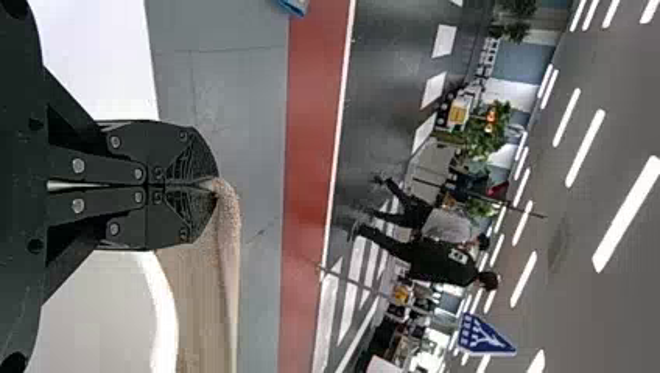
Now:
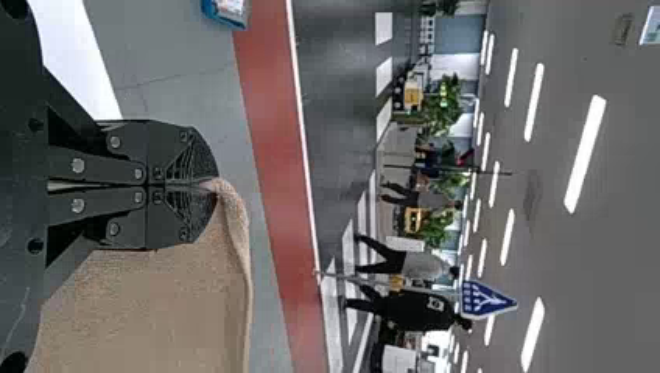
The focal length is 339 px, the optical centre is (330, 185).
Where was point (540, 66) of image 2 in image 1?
[601, 112]
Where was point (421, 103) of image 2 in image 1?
[465, 123]
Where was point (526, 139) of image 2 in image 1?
[567, 185]
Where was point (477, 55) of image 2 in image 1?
[535, 87]
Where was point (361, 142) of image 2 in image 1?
[396, 151]
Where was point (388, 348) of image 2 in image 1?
[375, 360]
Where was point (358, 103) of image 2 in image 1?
[401, 112]
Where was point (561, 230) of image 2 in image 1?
[581, 287]
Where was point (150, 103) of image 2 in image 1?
[196, 73]
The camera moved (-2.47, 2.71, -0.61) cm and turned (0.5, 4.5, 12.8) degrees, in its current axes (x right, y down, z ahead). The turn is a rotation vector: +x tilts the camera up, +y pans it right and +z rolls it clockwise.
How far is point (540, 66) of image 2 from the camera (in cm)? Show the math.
In image 1: (601, 112)
Lens distortion: small
With the camera's turn undone = (601, 112) rotated by (-0.5, -4.5, -12.8) degrees = (539, 67)
Disparity in x = 539 - 540 = -1 px, too small to triangulate
Estimated depth ≈ 535.4 cm
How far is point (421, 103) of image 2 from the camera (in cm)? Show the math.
In image 1: (465, 123)
Lens distortion: small
With the camera's turn undone = (465, 123) rotated by (-0.5, -4.5, -12.8) degrees = (419, 103)
Disparity in x = 419 - 421 = -2 px, too small to triangulate
Estimated depth ≈ 918.8 cm
